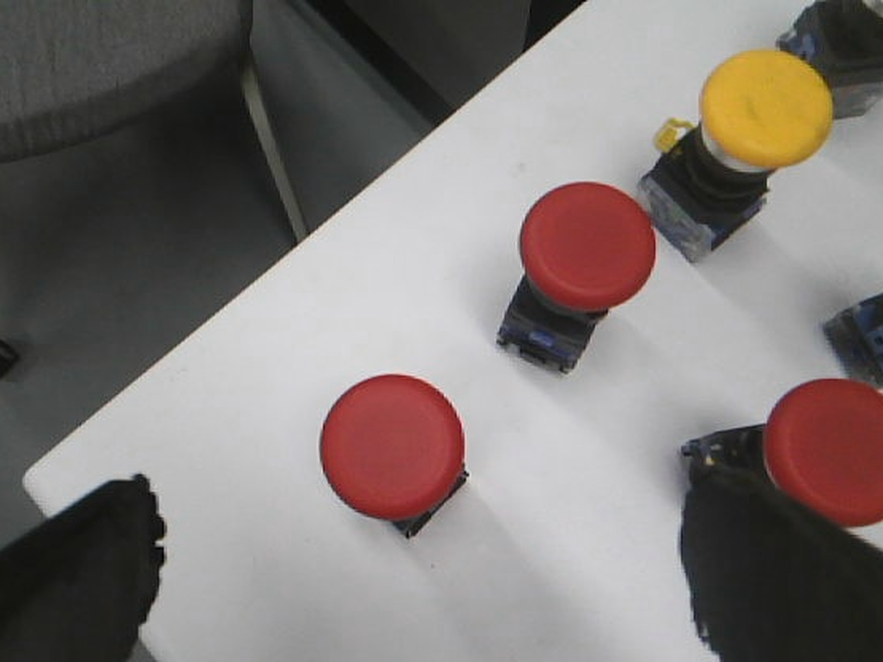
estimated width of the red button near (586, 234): 37 millimetres
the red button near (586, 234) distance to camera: 219 millimetres
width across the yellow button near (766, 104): 37 millimetres
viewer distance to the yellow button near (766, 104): 230 millimetres
